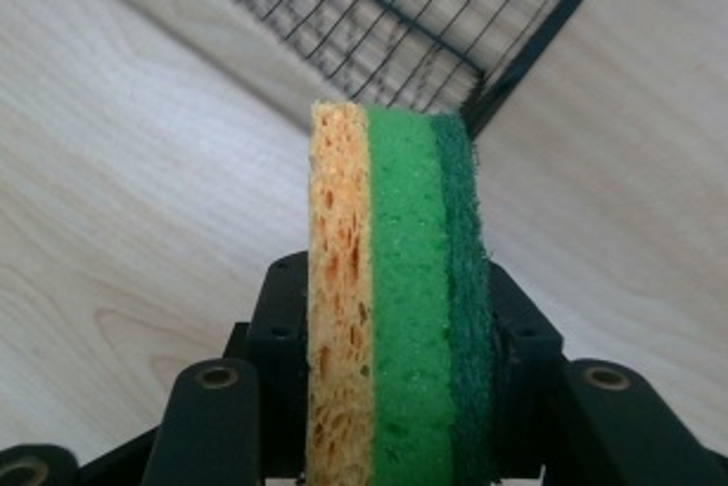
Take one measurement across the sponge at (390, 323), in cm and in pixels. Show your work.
Actual size ≈ 2.6 cm
Opposite edges: (309, 323), (489, 323)
Size in pixels = 489 − 309 = 180 px
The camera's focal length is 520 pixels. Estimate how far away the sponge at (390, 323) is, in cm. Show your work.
Distance = focal length × actual size / size in pixels = 520 × 2.6 / 180 = 7.5 cm
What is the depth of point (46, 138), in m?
0.21
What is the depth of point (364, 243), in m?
0.07
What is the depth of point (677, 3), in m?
0.21
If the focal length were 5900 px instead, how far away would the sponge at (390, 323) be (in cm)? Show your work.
Distance = focal length × actual size / size in pixels = 5900 × 2.6 / 180 = 85.2 cm
